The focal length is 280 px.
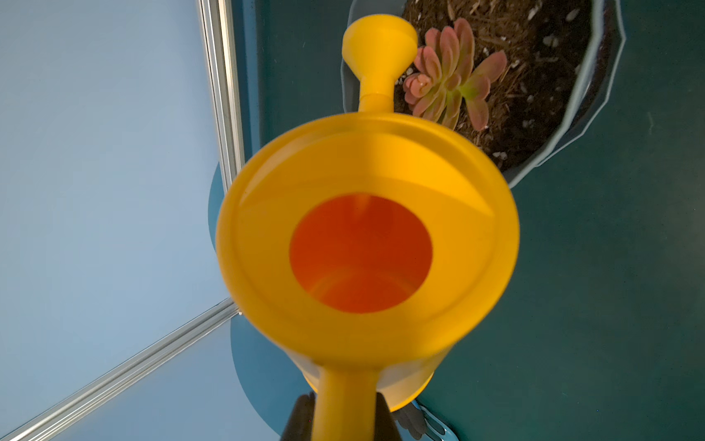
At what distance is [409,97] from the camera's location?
19.9 cm

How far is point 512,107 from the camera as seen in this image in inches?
6.78

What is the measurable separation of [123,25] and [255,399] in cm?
61.4

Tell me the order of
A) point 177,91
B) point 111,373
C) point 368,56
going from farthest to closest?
point 111,373 > point 177,91 > point 368,56

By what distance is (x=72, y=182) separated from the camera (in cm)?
35.1

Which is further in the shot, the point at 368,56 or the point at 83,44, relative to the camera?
the point at 83,44

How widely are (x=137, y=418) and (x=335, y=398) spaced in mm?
707

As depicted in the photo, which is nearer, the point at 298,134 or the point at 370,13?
the point at 298,134

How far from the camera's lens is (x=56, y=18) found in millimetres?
274

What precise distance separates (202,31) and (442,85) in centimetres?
33.8

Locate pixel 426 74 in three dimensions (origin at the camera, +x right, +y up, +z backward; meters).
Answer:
(0.048, 0.088, -0.189)

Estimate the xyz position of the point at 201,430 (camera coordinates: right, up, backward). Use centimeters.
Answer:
(-30.1, -39.0, -51.6)

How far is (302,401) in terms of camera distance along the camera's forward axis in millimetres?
80

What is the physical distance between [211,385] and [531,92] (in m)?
0.707

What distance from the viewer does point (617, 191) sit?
22.6 centimetres

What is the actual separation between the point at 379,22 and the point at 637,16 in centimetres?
18.3

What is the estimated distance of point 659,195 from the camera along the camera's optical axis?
212 millimetres

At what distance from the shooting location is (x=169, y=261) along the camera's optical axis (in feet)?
1.735

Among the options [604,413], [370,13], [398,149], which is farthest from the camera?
[604,413]

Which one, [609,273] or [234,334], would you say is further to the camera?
[234,334]

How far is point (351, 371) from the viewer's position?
0.199 ft

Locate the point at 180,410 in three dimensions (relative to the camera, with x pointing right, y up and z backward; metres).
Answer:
(-0.353, -0.365, -0.535)

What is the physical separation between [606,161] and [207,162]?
51.7 centimetres
